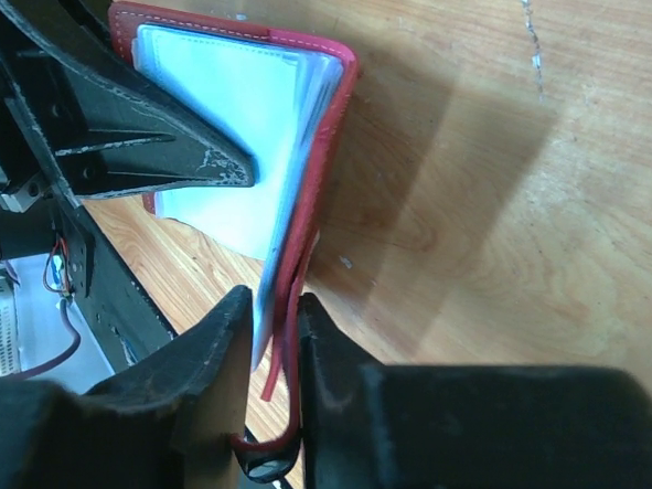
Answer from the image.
depth order the point at 168,12 vs the point at 162,371 - farther:
the point at 168,12
more distant of the point at 584,51 / the point at 235,115:
the point at 235,115
the point at 198,261 camera distance:
0.289 m
point-to-point distance the point at 168,12–the point at 256,54:
0.036 m
viewer distance to the point at 560,354:
0.139 m
